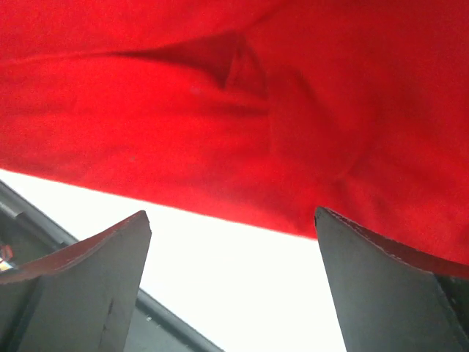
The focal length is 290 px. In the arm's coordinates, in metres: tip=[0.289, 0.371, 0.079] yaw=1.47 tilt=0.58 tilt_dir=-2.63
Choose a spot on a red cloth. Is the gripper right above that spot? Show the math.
Red cloth: at (258, 113)
Where the gripper would land: (269, 164)
Error right in the image ≈ -0.007 m
Error up in the image ≈ 0.039 m
Image right, in the arm's axes = (cos(yaw), sin(yaw)) = (cos(1.47), sin(1.47)) = (0.101, 0.995)
Image up, in the arm's axes = (-sin(yaw), cos(yaw)) = (-0.995, 0.101)
Move = error right × image right + error up × image up = -0.007 × (0.101, 0.995) + 0.039 × (-0.995, 0.101) = (-0.040, -0.003) m
Target = tip + move = (0.289, 0.371) + (-0.040, -0.003) = (0.249, 0.368) m
Distance to move = √((-0.040)² + (-0.003)²) = 0.040 m
Lined up (within 0.02 m)? 0.040 ≥ 0.02, so no
